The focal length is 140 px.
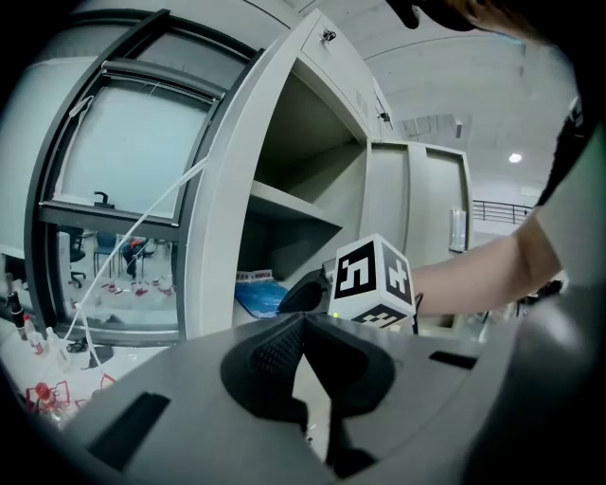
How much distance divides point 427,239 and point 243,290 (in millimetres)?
417

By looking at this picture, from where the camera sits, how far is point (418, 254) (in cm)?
24.9

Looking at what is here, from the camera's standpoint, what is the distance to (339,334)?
0.233ft

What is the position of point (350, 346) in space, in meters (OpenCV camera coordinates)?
(0.024, 0.052, 0.061)

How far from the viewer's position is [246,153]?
113 millimetres

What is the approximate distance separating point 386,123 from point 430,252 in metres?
0.533

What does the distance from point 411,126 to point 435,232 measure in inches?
212.94

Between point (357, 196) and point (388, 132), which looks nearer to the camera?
point (357, 196)

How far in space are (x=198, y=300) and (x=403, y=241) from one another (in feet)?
1.135

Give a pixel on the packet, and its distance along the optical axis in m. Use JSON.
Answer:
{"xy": [260, 296], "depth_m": 0.294}

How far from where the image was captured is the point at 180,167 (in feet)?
1.844

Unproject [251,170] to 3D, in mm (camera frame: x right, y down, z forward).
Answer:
(-47, -66, 118)

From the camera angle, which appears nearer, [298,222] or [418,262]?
[418,262]

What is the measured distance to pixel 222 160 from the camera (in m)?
0.103

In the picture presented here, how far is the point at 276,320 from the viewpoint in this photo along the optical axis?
0.291 feet

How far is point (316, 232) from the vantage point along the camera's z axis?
16.05 inches

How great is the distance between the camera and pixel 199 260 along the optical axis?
0.350 feet

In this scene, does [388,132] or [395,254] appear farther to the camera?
[388,132]
